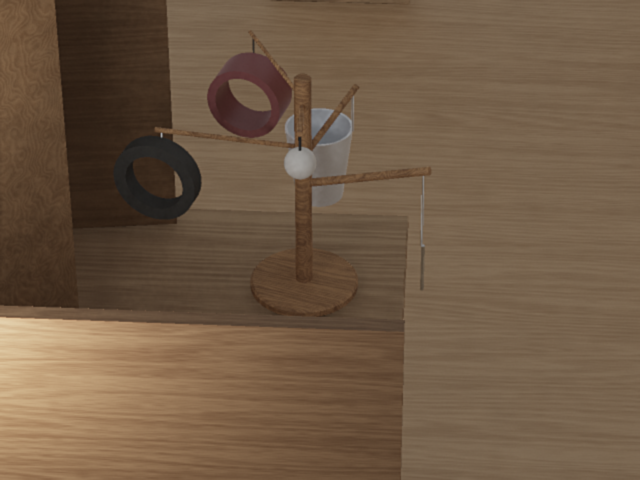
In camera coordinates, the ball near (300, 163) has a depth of 2.8 meters.
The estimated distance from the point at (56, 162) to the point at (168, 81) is 0.3 meters.
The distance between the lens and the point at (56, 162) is 2.7 meters.
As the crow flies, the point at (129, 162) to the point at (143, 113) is 0.2 meters.
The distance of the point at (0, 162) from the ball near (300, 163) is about 0.4 meters.
